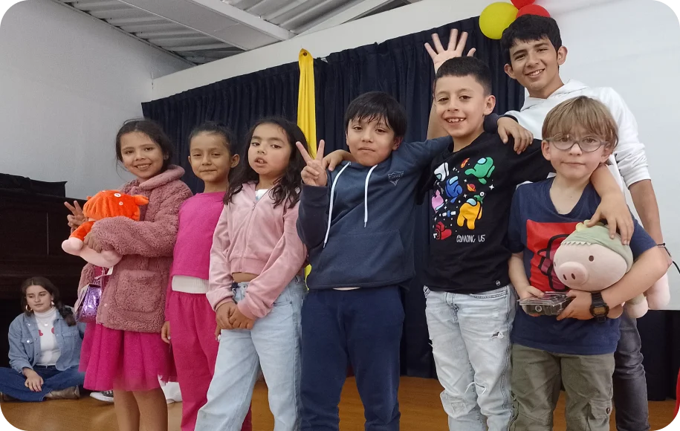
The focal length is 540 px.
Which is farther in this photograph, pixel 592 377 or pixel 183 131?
pixel 183 131

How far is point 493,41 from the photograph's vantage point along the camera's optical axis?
11.5 ft

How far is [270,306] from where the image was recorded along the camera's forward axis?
1.54 metres

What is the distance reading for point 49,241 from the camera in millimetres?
3787

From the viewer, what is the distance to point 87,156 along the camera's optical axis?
477 cm

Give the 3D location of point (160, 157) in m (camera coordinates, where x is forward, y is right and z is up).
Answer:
(2.01, -0.66, 0.22)

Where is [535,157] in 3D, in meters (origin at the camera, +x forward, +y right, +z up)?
(1.39, 0.50, 0.15)

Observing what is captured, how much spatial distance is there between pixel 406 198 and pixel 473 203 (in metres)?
0.20

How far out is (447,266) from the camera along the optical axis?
1409mm

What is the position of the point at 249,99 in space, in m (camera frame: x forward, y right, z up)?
(4.75, -0.79, 1.02)

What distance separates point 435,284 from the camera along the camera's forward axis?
143 centimetres

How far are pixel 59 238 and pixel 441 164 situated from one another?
3255mm

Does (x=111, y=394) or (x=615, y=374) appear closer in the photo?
(x=615, y=374)

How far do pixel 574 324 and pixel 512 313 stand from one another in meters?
0.17

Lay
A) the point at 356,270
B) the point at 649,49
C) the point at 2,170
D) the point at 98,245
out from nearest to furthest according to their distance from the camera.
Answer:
the point at 356,270 → the point at 98,245 → the point at 649,49 → the point at 2,170

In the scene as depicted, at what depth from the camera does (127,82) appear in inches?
204

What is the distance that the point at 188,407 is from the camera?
1.73 m

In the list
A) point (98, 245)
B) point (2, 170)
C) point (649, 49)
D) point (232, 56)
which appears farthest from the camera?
point (232, 56)

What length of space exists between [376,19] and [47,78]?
107 inches

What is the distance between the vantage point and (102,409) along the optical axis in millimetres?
2984

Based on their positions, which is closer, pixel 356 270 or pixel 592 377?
pixel 592 377

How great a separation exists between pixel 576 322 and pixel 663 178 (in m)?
2.23

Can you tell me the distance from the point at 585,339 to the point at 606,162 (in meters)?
0.44
